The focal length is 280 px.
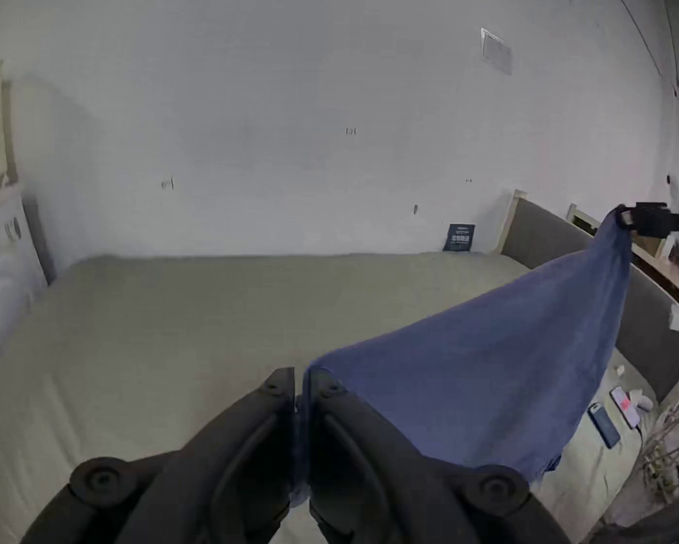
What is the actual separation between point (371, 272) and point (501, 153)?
907 millimetres

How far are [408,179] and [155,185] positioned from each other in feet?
3.17

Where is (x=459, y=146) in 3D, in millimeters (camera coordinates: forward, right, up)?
(1050, 538, 530)

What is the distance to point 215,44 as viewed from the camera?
596 millimetres

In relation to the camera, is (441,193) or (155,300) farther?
(441,193)

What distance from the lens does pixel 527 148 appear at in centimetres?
116.2

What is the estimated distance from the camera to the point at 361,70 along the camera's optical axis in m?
0.78

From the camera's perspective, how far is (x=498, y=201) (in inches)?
50.14

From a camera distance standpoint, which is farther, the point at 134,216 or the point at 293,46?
the point at 134,216

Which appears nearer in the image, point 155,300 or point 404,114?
point 155,300

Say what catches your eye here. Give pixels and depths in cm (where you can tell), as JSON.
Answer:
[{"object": "pale green sheet", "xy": [189, 326], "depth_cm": 61.5}, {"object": "blue cloth", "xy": [466, 383]}]

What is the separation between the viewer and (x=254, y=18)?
58.4 centimetres

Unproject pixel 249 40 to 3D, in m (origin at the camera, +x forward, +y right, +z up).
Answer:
(0.625, -0.258, 0.726)

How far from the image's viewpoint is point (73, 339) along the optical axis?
0.46m

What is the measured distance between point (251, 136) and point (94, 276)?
73.4 centimetres

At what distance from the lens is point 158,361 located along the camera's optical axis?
50.2 centimetres

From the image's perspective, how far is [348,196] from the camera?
1025mm

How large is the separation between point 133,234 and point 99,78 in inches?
23.83
